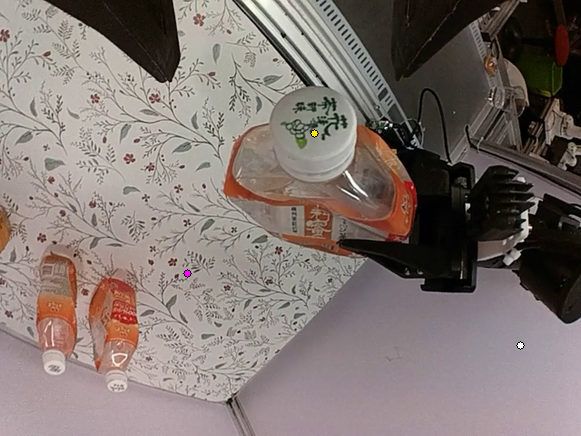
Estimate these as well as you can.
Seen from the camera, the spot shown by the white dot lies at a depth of 45.9 centimeters.
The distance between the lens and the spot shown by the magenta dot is 54.0 centimeters.
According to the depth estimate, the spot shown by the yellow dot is 9.6 centimeters from the camera.
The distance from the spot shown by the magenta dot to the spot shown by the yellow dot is 50.1 centimeters.
